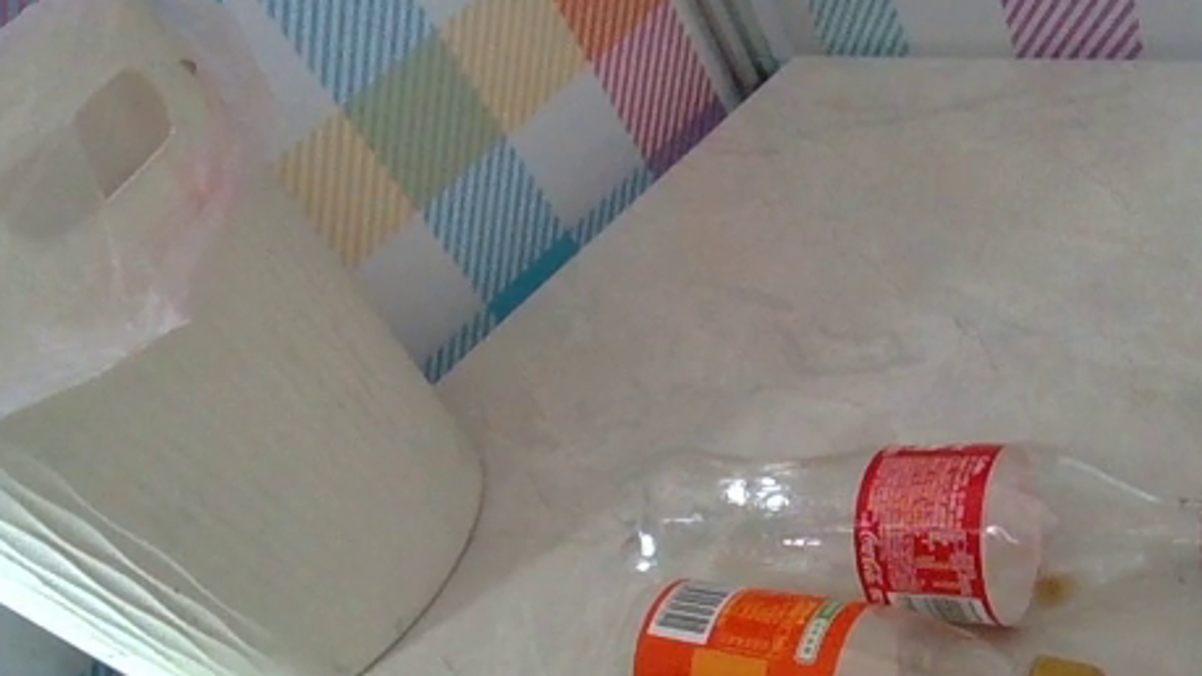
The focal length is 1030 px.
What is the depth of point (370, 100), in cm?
68.6
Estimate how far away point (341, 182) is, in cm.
69.1
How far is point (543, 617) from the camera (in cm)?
48.8
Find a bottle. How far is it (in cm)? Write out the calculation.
Location: (983, 533)
Edge pixels: (957, 446), (957, 622)
Apparent size = 622 - 446 = 176 px
True size: about 5.9 cm
Depth = focal length * true size / apparent size = 1030 * 5.9 / 176 = 34.5 cm
